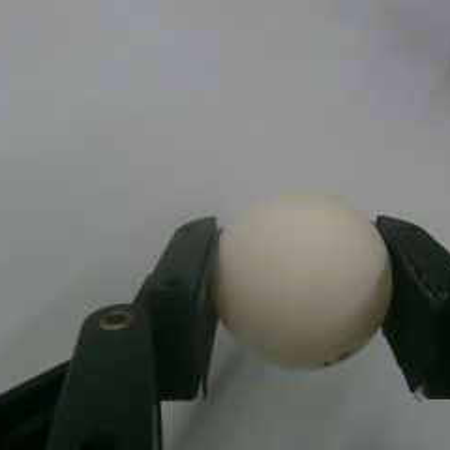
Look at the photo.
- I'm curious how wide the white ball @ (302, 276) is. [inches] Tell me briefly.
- The white ball @ (302, 276) is roughly 1.3 in across.
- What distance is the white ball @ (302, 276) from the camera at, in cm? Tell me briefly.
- The z-distance from the camera to the white ball @ (302, 276) is 6.9 cm.
